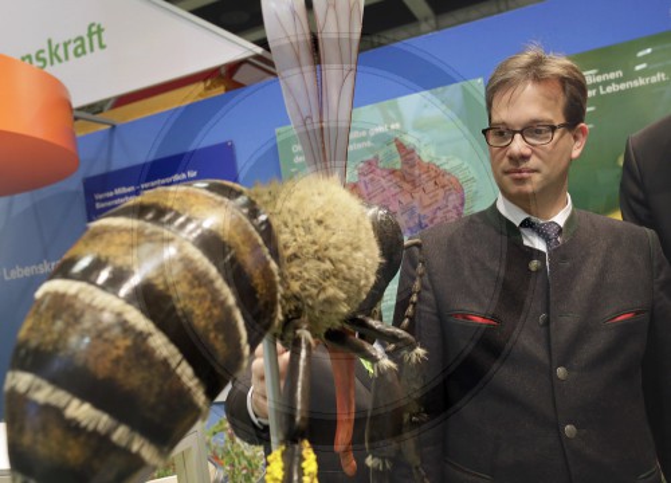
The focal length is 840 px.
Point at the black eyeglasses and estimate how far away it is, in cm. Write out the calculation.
Position in the image: (525, 132)
Edges: (485, 138), (575, 125)
Size in pixels = √((575 - 485)² + (138 - 125)²) = 91 px
True size ≈ 13.4 cm
Distance from the camera = focal length × true size / size in pixels = 840 × 13.4 / 91 = 123.7 cm
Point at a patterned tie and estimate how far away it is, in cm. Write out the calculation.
Position in the image: (544, 231)
Edges: (524, 219), (558, 239)
Size in pixels = √((558 - 524)² + (239 - 219)²) = 39 px
True size ≈ 6.3 cm
Distance from the camera = focal length × true size / size in pixels = 840 × 6.3 / 39 = 135.7 cm
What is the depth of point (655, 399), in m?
1.339
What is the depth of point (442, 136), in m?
1.109
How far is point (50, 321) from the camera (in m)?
0.827
